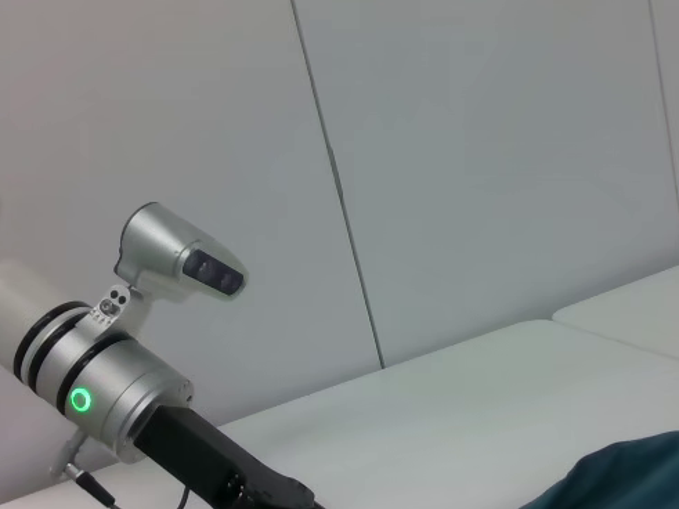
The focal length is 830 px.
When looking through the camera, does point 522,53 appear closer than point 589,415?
No

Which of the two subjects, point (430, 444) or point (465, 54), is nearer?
point (430, 444)

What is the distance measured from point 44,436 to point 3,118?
11.23 inches

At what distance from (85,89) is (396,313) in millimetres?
362

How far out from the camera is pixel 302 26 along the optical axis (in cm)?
79.8

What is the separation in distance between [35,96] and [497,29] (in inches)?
17.37

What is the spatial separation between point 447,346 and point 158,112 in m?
0.371

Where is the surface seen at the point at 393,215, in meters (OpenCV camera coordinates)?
(0.055, -0.040, 0.849)

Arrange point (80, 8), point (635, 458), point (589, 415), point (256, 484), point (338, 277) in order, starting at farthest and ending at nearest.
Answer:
point (338, 277) → point (80, 8) → point (589, 415) → point (635, 458) → point (256, 484)

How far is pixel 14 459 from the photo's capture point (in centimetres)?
77.7

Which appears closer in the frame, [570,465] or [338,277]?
[570,465]

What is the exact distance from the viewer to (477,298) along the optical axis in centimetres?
88.6

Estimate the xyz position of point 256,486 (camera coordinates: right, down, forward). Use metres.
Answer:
(-0.044, 0.123, 0.446)

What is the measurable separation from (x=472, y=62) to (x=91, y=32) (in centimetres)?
36.0

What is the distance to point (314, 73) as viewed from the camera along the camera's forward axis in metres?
0.808

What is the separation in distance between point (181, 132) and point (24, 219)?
0.513ft

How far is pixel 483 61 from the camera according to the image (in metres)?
0.852

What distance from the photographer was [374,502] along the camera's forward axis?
0.574m

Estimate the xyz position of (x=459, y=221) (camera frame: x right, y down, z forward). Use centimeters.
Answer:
(12.5, -3.4, 87.0)

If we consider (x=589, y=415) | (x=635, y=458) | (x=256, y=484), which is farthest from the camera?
(x=589, y=415)

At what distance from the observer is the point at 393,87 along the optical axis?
831mm

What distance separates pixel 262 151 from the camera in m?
0.804

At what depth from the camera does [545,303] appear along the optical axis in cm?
91.1
